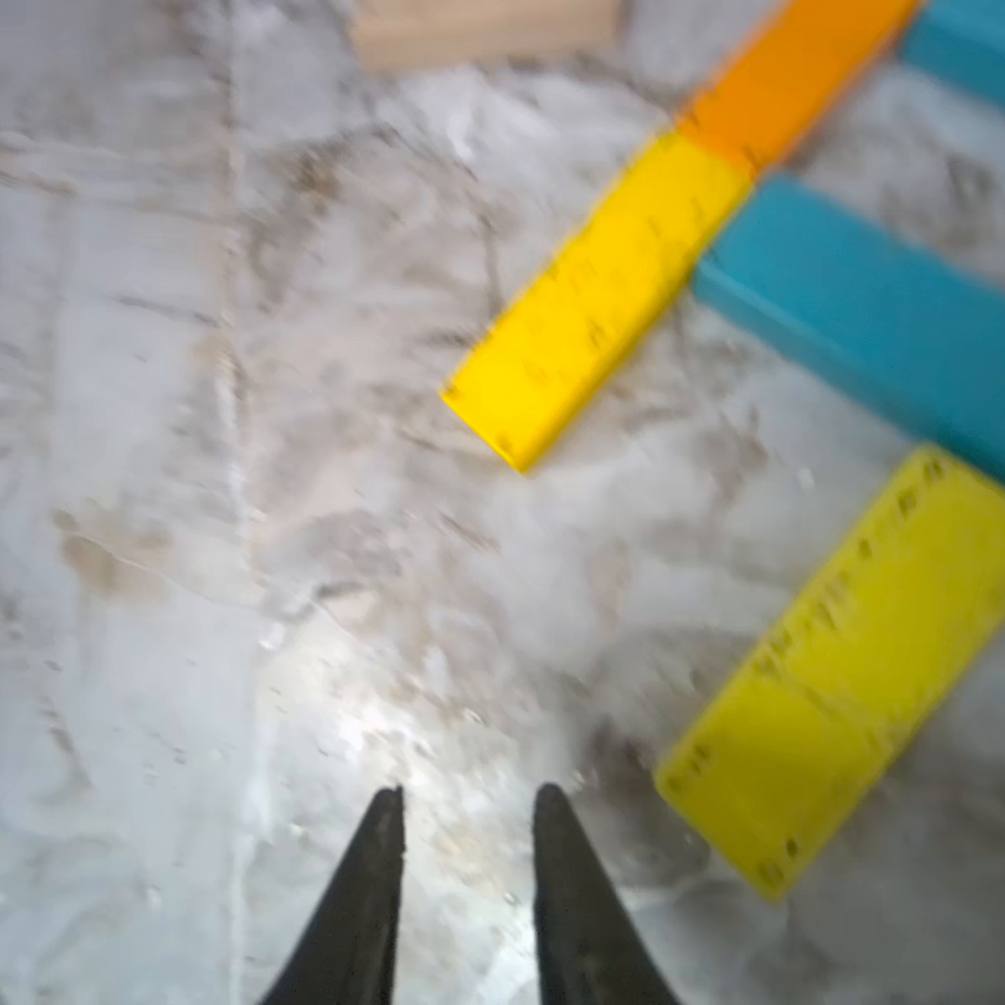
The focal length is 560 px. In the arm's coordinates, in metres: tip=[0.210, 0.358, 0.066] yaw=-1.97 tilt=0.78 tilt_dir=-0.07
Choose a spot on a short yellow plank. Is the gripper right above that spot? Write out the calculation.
Short yellow plank: pixel (947, 553)
Where the gripper would land: (534, 770)
Gap right in the picture: about 0.088 m
Gap up in the picture: about 0.045 m
Picture right, in the arm's axes = (cos(yaw), sin(yaw)) = (cos(-1.97), sin(-1.97)) = (-0.389, -0.921)
Picture up, in the arm's axes = (-sin(yaw), cos(yaw)) = (0.921, -0.389)
Move = gap right * picture right + gap up * picture up = 0.088 * (-0.389, -0.921) + 0.045 * (0.921, -0.389) = (0.007, -0.099) m
New position = tip + move = (0.210, 0.358) + (0.007, -0.099) = (0.217, 0.259) m
Distance to move = sqrt(0.007^2 + (-0.099)^2) = 0.099 m
Lined up (within 0.02 m)? 0.099 >= 0.02, so no
